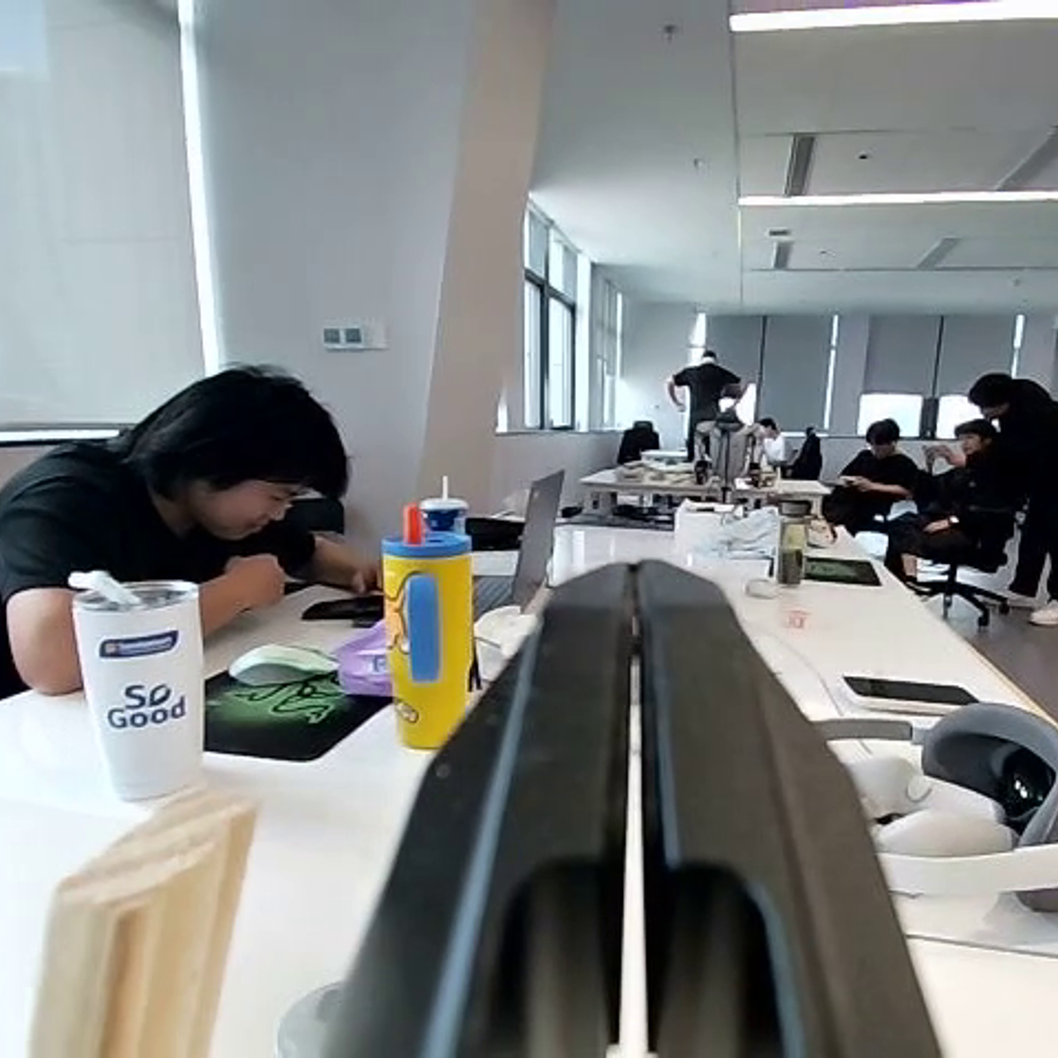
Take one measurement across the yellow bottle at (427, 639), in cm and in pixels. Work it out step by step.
Physical size ≈ 7.8 cm
Edges: (389, 642), (473, 637)
Apparent size = √((473 − 389)² + (642 − 637)²) = 84 px
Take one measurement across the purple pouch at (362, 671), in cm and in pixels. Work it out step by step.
Physical size ≈ 6.8 cm
Edges: (359, 635), (365, 694)
Apparent size = √((365 − 359)² + (694 − 635)²) = 59 px
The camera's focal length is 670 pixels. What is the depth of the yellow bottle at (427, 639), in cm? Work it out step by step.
Depth = focal length × physical size / apparent size = 670 × 7.8 / 84 = 62.2 cm
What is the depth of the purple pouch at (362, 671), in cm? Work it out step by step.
Depth = focal length × physical size / apparent size = 670 × 6.8 / 59 = 77.2 cm
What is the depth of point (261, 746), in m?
0.650
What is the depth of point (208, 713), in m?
0.712
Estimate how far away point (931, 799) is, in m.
0.531
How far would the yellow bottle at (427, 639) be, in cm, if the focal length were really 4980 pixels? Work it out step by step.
Depth = focal length × physical size / apparent size = 4980 × 7.8 / 84 = 462.4 cm
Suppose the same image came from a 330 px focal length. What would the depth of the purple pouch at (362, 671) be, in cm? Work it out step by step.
Depth = focal length × physical size / apparent size = 330 × 6.8 / 59 = 38.0 cm
